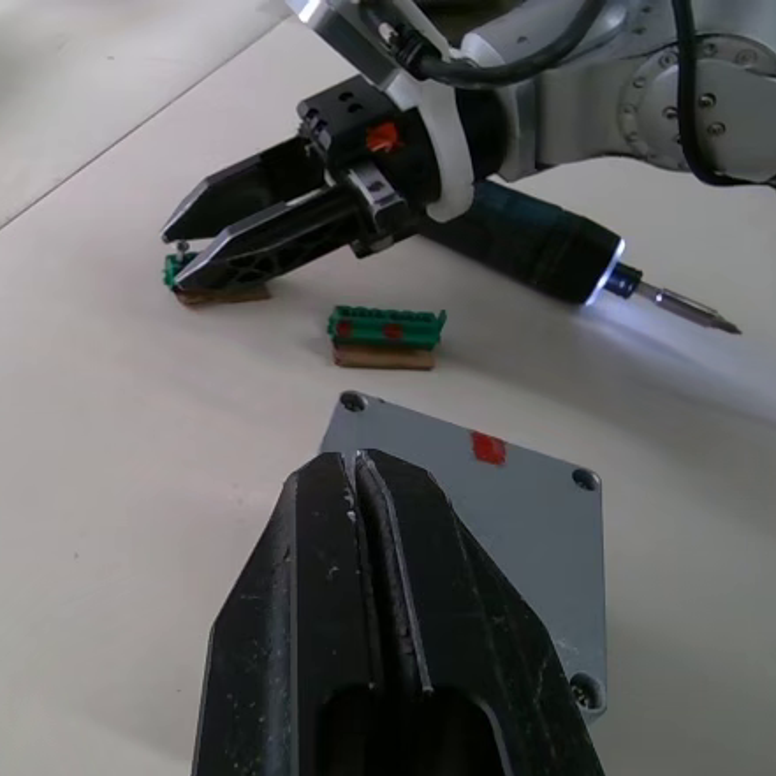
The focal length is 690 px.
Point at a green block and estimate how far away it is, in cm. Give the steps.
Location: (356, 326)
Edges: (328, 324), (440, 331)
Apparent span = √((440 − 328)² + (331 − 324)²) = 112 px
Physical span ≈ 4.8 cm
Depth = focal length × physical span ÷ apparent span = 690 × 4.8 ÷ 112 = 29.6 cm
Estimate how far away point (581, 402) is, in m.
0.299
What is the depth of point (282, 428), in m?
0.261
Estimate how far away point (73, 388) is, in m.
0.258
